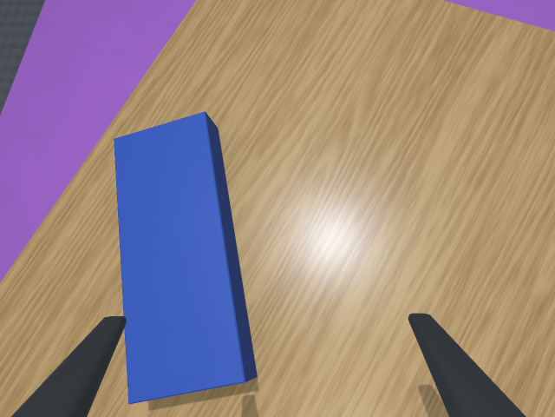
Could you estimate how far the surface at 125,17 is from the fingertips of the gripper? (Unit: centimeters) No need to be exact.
about 36 centimeters
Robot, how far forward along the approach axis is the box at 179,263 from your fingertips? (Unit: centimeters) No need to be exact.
about 12 centimeters
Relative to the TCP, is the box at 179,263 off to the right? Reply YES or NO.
NO
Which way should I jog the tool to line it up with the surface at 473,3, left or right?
right
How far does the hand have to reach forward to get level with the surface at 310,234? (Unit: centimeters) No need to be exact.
about 14 centimeters
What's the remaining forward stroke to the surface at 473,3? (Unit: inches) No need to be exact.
about 9 inches
